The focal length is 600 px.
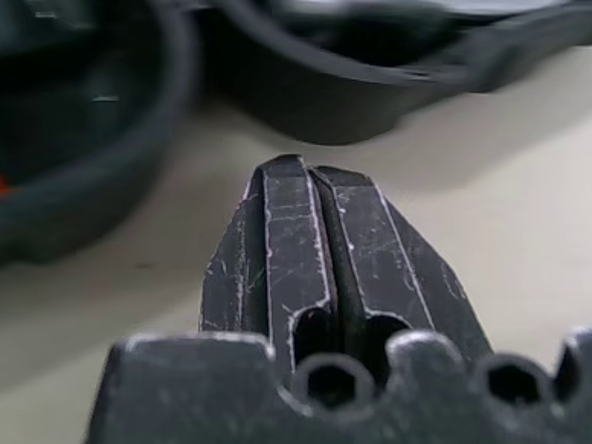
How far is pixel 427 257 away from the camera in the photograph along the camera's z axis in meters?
0.073

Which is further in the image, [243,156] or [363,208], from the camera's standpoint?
[243,156]

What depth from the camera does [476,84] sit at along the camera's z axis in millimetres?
131

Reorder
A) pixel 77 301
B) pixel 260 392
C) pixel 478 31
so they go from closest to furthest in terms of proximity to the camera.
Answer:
pixel 260 392, pixel 77 301, pixel 478 31

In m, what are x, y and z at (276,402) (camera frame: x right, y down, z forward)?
(-0.002, 0.014, 0.049)

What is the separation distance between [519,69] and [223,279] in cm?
10.3

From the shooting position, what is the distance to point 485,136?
145 millimetres

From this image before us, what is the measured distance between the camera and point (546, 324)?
0.123 meters

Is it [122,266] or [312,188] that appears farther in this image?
[122,266]

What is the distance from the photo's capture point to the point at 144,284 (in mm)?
107

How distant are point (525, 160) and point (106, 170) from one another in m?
0.101

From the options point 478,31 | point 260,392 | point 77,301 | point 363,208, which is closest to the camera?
point 260,392

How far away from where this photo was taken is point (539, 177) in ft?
0.469

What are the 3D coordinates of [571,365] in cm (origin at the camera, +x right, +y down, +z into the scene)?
(2.4, 1.2, 5.4)

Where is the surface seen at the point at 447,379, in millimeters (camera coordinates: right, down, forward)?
(13, 13, 52)

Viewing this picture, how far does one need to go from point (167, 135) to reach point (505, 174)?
0.275ft

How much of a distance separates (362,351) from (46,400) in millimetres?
56

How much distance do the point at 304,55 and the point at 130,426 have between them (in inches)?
3.17

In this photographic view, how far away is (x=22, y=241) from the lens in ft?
0.285

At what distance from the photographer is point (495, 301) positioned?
0.400 feet

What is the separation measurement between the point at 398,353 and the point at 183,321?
5.7 cm

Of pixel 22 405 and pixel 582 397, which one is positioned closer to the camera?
pixel 582 397

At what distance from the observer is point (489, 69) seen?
129 millimetres
